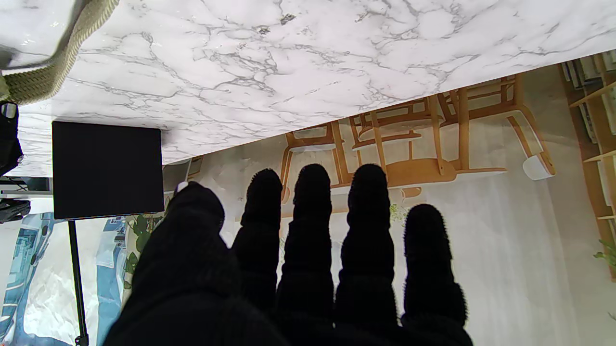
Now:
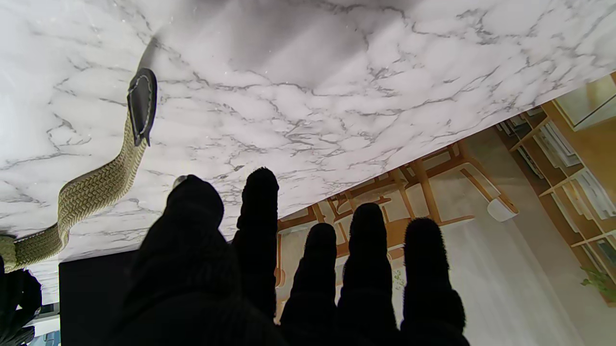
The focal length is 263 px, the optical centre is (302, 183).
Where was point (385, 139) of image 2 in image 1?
[473, 32]
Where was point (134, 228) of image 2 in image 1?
[143, 88]
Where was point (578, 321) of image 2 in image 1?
[576, 288]
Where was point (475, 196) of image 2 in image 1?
[515, 149]
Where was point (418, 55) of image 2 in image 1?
out of view
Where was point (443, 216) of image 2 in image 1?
[473, 163]
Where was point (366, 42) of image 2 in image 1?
out of view
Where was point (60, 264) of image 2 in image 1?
[54, 123]
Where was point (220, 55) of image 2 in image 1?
out of view
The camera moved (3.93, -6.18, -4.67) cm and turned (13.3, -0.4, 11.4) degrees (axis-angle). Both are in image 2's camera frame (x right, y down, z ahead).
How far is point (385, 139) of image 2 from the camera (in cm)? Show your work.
Match in image 1: (473, 32)
Lens distortion: small
Without the rotation = (473, 32) rotated by (-13.3, 0.4, -11.4) degrees = (433, 77)
Shift in y = 77 - 139 = -62 px
Pixels from centre = 77 - 183 = -106 px
Depth = (focal length * move down - pixels from centre * move ahead) / shift = (263 * (-6.18) - (-106) * (-4.67)) / (-62) = (-1625.34 - 495.02) / (-62) = -2120.36 / (-62) = 34.2 cm
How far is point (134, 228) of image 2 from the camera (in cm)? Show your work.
Match in image 1: (143, 88)
Lens distortion: small
Without the rotation = (143, 88) rotated by (-13.3, 0.4, -11.4) degrees = (143, 184)
Shift in y = 184 - 228 = -44 px
Pixels from centre = 184 - 183 = 1 px
Depth = (focal length * move down - pixels from centre * move ahead) / shift = (263 * (-6.18) - 1 * (-4.67)) / (-44) = (-1625.34 - (-4.67)) / (-44) = -1620.67 / (-44) = 36.8 cm
